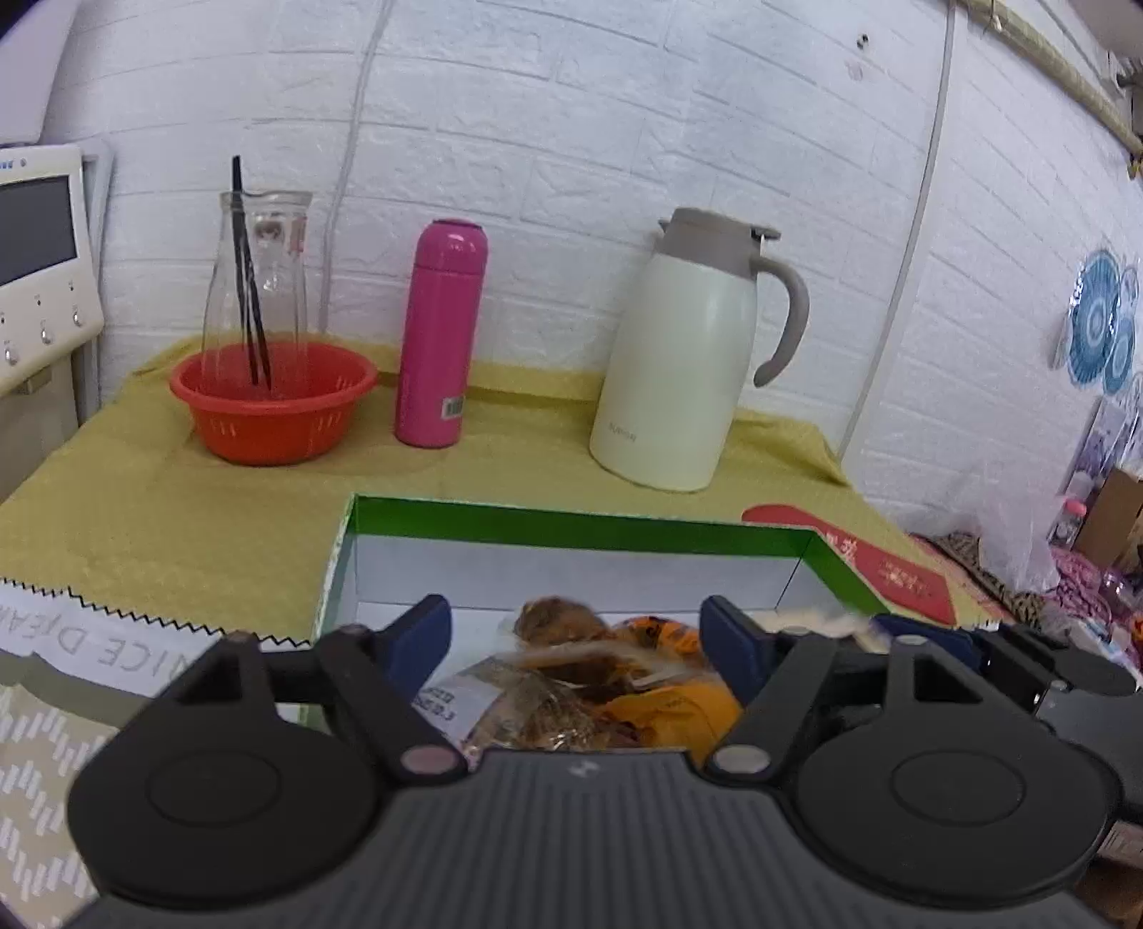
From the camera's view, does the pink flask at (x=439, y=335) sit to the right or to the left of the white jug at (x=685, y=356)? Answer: left
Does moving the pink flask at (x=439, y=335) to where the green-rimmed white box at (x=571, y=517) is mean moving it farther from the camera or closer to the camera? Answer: closer
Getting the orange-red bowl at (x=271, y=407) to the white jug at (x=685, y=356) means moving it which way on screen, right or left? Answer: right
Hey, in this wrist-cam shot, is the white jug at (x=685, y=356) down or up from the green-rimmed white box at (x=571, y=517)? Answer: up
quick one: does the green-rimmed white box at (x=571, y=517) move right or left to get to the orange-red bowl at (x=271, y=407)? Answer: left
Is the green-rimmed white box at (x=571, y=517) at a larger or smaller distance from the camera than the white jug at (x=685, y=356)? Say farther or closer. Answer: closer
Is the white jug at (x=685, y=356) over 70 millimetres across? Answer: yes
